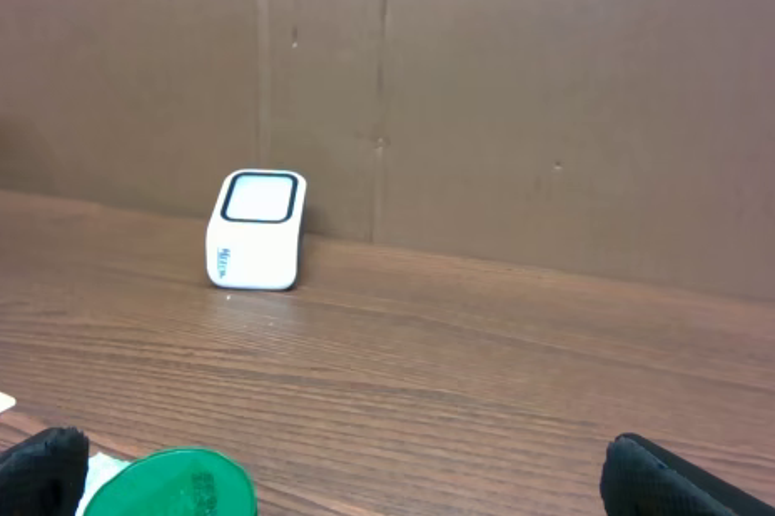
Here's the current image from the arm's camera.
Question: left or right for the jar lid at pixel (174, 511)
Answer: left

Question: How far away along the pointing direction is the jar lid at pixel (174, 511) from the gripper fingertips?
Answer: 3.0 inches

